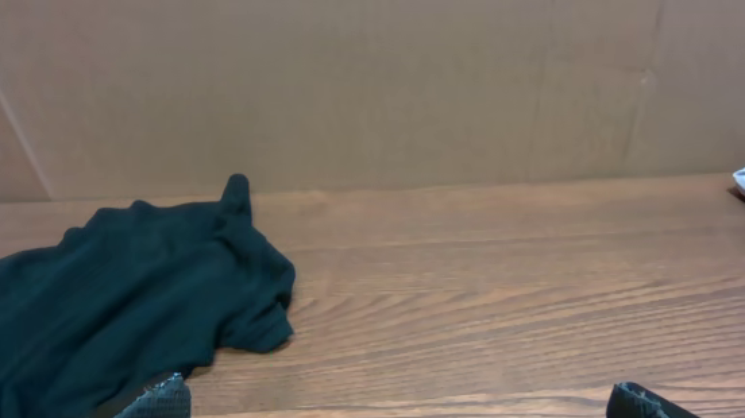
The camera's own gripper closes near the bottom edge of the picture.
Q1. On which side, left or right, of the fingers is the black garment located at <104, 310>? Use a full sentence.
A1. Aligning the TCP with the black garment located at <104, 310> requires a shift to the left.

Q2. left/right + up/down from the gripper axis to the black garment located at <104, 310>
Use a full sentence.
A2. To center the black garment located at <104, 310> on the tool axis, the gripper moves 228 mm to the left and 121 mm down.

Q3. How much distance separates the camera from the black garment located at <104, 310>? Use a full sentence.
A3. From where the picture was taken, the black garment located at <104, 310> is about 334 mm away.

